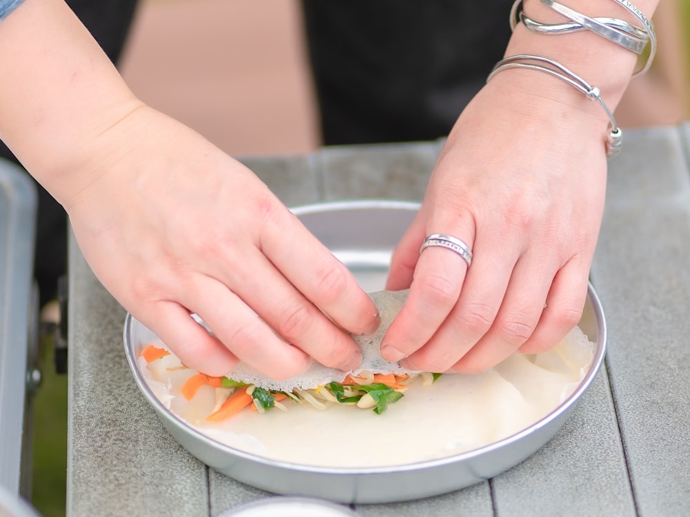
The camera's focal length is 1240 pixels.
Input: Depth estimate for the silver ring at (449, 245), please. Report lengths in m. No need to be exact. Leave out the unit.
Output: 0.51
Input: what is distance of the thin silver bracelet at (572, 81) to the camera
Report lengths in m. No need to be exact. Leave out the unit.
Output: 0.54
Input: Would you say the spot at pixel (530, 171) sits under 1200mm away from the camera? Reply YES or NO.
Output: YES.
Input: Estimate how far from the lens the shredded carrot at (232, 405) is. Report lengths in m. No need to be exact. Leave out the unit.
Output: 0.53
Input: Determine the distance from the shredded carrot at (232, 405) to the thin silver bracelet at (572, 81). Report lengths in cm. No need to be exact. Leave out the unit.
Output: 20
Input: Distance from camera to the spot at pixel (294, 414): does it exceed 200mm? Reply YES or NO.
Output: YES.
